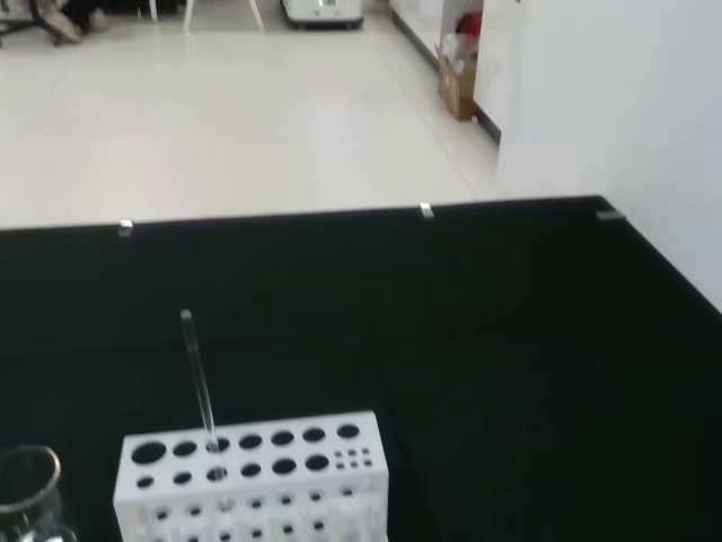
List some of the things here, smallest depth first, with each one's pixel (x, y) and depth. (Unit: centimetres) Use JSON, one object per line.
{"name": "glass stirring rod", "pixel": [186, 317], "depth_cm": 51.5}
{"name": "glass beaker", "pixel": [34, 507], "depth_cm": 55.5}
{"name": "cardboard box", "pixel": [457, 92], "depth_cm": 378.0}
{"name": "black office chair", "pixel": [9, 25], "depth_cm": 418.1}

